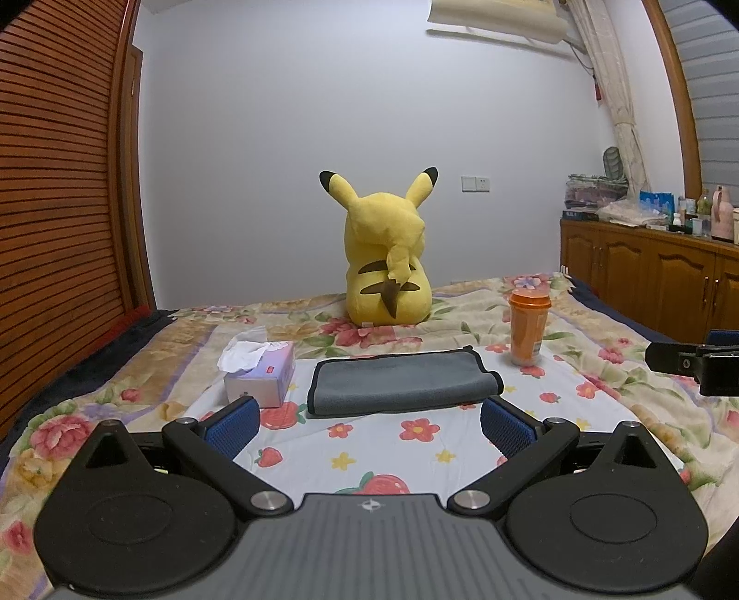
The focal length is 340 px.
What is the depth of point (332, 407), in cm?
49.2
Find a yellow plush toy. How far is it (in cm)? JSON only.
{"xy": [388, 290], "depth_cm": 86.3}
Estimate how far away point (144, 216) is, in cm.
169.2
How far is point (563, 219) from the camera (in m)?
1.88
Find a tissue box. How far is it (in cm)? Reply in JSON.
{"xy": [265, 382], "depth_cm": 50.9}
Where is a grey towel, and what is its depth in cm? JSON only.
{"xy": [427, 380], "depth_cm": 55.7}
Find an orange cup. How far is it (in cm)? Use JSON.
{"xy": [530, 305], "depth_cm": 57.1}
